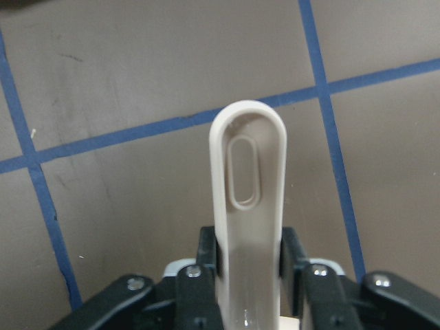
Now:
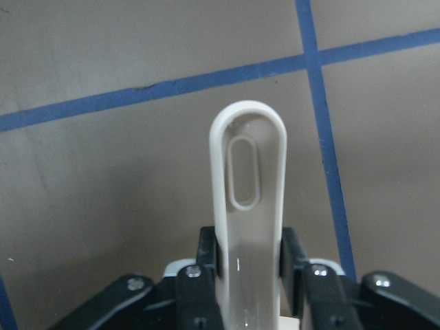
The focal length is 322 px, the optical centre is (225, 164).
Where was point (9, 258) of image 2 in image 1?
[80, 256]
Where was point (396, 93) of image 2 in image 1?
[392, 114]
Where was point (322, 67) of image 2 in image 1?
[331, 95]
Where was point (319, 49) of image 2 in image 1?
[328, 81]
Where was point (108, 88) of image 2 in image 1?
[160, 117]
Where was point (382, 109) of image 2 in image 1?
[381, 128]
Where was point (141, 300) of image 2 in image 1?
on the gripper
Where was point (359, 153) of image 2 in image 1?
[363, 165]
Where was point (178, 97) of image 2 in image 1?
hidden
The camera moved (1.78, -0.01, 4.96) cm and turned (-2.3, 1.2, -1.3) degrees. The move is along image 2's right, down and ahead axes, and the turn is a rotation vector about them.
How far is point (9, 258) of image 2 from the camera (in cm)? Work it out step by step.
Same point in image 1: (80, 256)
Lens distortion: small
With the camera's turn undone = (80, 256) rotated by (2.3, -1.2, 1.3) degrees = (71, 240)
Disparity in x = 71 − 9 = 62 px
Pixels from centre = 71 − 225 = -154 px
Depth = (focal length × move right − pixels from centre × move ahead) / disparity = (322 × 1.78 − (-154) × 4.96) / 62 = (573.16 − (-763.84)) / 62 = 1337 / 62 = 21.6 cm
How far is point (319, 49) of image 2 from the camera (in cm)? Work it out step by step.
Same point in image 1: (328, 81)
Lens distortion: small
With the camera's turn undone = (328, 81) rotated by (2.3, -1.2, 1.3) degrees = (324, 70)
Disparity in y = 70 − 49 = 21 px
Pixels from centre = 70 − 164 = -94 px
Depth = (focal length × move down − pixels from centre × move ahead) / disparity = (322 × (-0.01) − (-94) × 4.96) / 21 = (-3.22 − (-466.24)) / 21 = 463.02 / 21 = 22.0 cm
